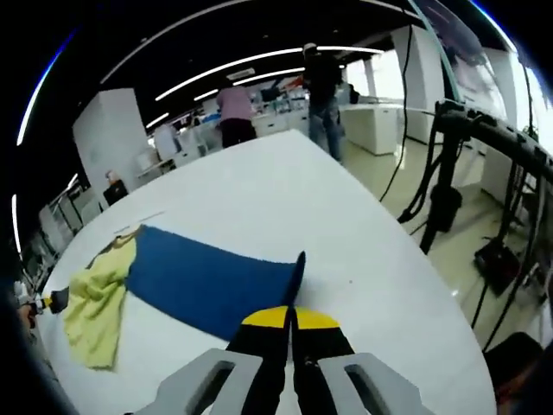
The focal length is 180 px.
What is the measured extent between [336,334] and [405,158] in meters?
2.97

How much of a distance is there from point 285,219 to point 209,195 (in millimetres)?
240

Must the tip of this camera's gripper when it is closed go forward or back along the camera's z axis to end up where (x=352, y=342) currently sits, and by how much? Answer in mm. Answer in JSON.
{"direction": "back", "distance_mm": 20}

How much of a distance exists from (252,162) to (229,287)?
0.43 m

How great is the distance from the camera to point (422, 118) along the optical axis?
7.713 ft

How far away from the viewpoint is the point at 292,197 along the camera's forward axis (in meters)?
0.30

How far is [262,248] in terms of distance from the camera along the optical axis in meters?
0.22

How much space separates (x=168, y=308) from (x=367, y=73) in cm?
567.8

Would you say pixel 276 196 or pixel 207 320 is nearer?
pixel 207 320

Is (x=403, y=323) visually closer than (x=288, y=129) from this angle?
Yes

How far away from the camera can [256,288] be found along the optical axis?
6.64 inches

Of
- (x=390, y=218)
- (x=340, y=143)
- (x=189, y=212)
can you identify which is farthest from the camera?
(x=340, y=143)

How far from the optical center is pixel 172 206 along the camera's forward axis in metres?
0.42

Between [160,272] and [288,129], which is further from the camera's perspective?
[288,129]

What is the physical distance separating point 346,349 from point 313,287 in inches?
3.72

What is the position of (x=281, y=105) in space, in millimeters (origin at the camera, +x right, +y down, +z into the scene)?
(-159, -3545, 4778)

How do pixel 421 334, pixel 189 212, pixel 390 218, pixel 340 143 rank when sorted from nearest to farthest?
pixel 421 334 < pixel 390 218 < pixel 189 212 < pixel 340 143

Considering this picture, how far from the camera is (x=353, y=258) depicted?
172mm

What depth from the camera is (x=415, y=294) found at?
4.74 inches

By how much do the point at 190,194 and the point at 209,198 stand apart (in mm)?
112

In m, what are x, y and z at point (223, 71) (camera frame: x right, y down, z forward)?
(-2.015, -4.820, 4.106)

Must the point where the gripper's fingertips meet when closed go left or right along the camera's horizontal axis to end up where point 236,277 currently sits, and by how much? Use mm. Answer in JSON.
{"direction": "left", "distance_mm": 65}

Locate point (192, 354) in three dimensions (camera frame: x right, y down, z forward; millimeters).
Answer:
(-86, 121, 118)

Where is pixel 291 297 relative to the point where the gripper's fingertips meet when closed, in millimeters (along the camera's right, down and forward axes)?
(-7, 5, 11)

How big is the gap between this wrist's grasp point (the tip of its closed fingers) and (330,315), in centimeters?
3.2

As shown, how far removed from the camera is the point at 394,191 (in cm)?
163.8

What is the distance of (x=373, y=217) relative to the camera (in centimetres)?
21.3
